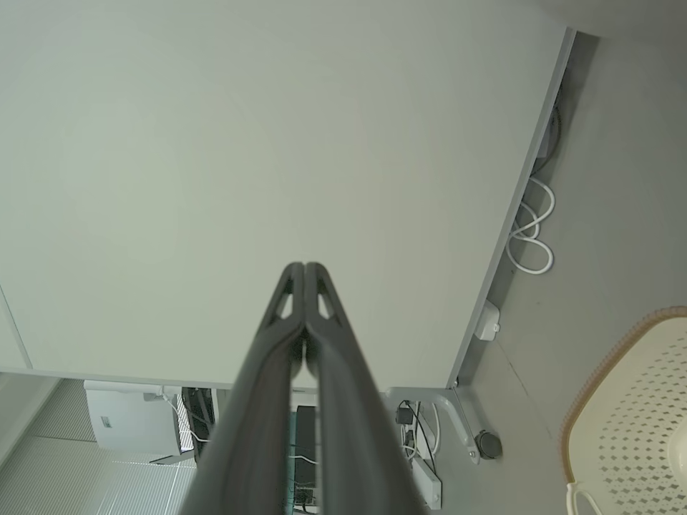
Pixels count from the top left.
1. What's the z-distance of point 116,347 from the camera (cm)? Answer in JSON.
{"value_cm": 85.9}
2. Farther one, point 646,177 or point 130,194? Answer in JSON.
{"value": "point 130,194"}
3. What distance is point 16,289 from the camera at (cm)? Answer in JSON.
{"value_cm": 74.8}
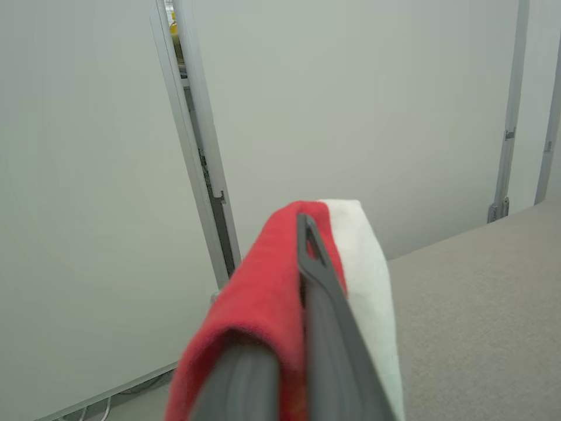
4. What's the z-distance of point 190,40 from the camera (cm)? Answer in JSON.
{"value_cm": 55.9}
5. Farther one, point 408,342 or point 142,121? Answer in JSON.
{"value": "point 142,121"}
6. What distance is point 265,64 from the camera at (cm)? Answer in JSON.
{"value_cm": 62.6}
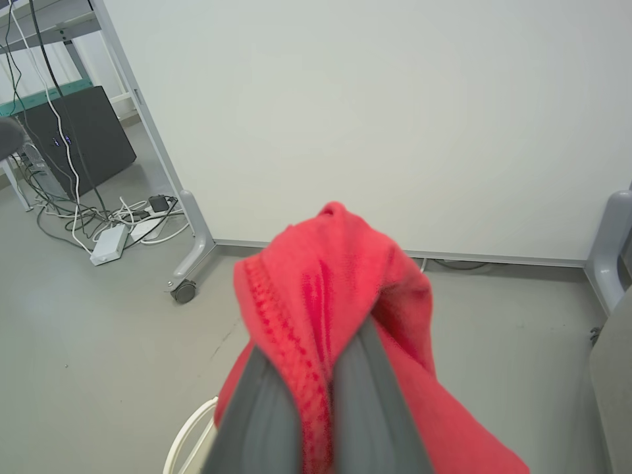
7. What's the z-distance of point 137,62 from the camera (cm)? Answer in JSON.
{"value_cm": 68.5}
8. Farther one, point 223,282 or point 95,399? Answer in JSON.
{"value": "point 223,282"}
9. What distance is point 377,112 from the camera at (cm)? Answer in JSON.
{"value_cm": 59.1}
